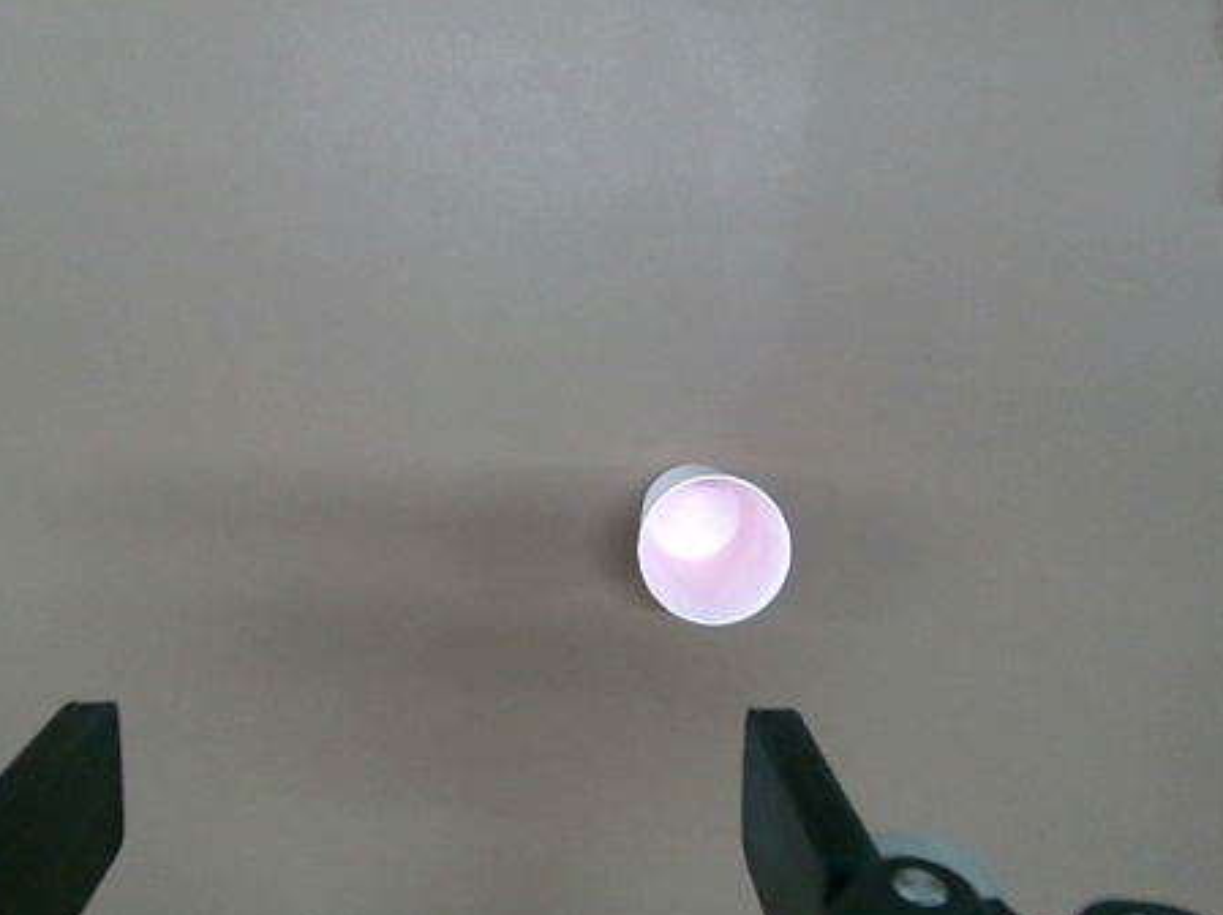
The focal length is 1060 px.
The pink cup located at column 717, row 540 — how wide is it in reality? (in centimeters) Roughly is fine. ~9 cm.
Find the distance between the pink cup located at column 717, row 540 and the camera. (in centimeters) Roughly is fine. ~61 cm.
